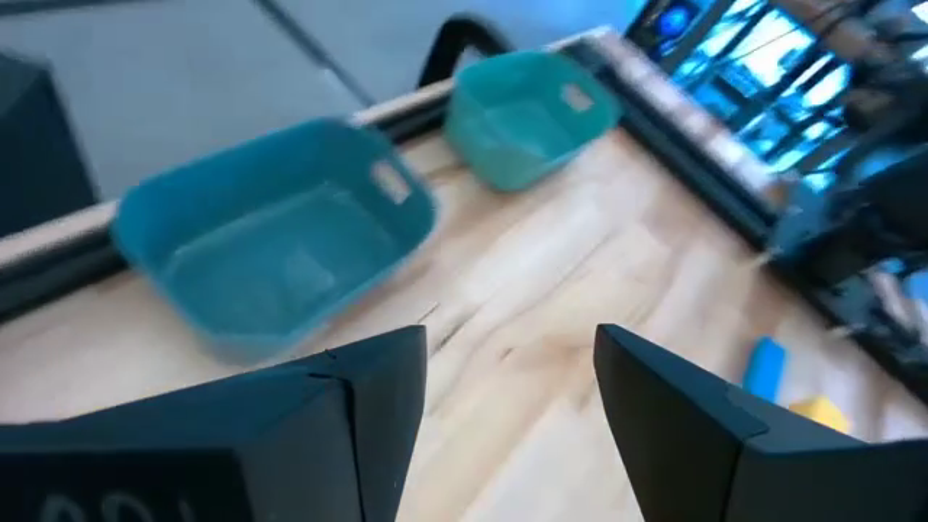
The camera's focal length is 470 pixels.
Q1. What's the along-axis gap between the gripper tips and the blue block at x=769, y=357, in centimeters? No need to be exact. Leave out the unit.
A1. 26

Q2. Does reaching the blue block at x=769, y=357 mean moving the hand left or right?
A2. right

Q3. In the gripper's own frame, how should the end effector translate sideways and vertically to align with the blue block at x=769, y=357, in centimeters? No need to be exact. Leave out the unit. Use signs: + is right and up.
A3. [25, -16]

